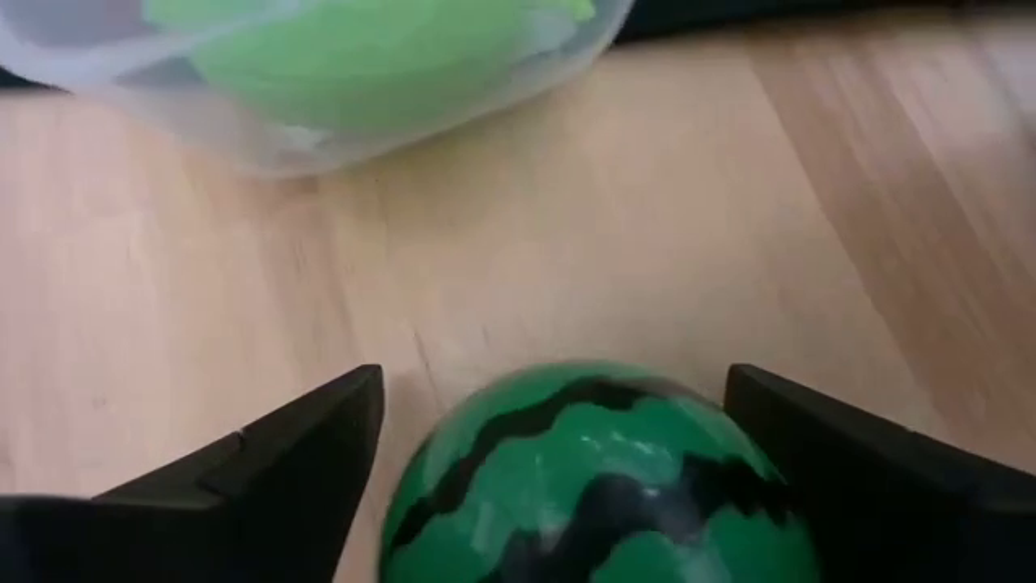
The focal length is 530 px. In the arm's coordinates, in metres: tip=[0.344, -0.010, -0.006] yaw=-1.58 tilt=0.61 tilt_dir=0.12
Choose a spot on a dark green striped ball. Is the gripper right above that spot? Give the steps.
Dark green striped ball: pixel (599, 485)
Where the gripper would land: (565, 384)
Offset right in the picture ~ 0.004 m
Offset up in the picture ~ -0.015 m
Picture right, in the arm's axes = (cos(yaw), sin(yaw)) = (cos(-1.58), sin(-1.58)) = (-0.009, -1.000)
Picture up, in the arm's axes = (-sin(yaw), cos(yaw)) = (1.000, -0.009)
Move = offset right * picture right + offset up * picture up = 0.004 * (-0.009, -1.000) + (-0.015) * (1.000, -0.009) = (-0.015, -0.004) m
Goal = tip + move = (0.344, -0.010) + (-0.015, -0.004) = (0.329, -0.014) m
Length of the move = sqrt((-0.015)**2 + (-0.004)**2) = 0.016 m
Lined up (within 0.02 m)? 0.016 < 0.02, so yes
